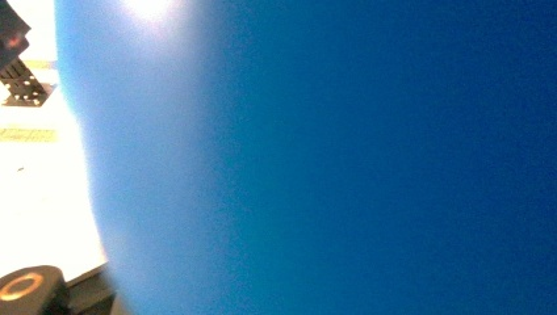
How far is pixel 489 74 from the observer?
0.031m
